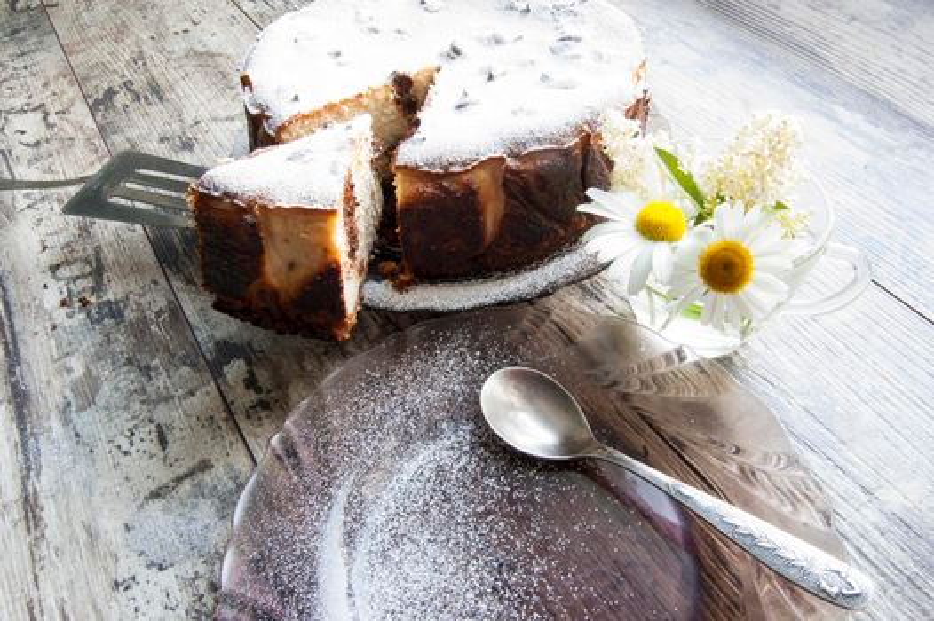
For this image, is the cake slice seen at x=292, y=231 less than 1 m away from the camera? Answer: Yes.
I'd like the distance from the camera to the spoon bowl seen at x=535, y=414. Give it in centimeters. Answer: 43.7 cm.
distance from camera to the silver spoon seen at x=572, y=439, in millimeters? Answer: 432 mm.
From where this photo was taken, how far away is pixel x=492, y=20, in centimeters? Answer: 57.2 cm.
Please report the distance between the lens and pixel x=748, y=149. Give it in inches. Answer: 16.4 in.
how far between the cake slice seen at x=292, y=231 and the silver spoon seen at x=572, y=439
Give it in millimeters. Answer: 122 mm.
